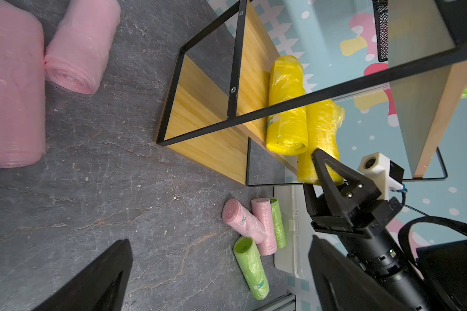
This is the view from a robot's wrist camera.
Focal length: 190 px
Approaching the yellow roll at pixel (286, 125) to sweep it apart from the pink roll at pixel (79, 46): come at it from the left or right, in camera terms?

left

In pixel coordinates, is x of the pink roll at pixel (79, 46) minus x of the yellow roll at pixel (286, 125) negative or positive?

negative

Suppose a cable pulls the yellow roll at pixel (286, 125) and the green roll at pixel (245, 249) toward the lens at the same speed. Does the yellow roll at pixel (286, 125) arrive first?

yes

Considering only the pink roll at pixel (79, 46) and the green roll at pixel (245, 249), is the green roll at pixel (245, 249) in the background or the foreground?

the background

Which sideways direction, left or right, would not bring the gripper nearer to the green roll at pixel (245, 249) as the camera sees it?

left

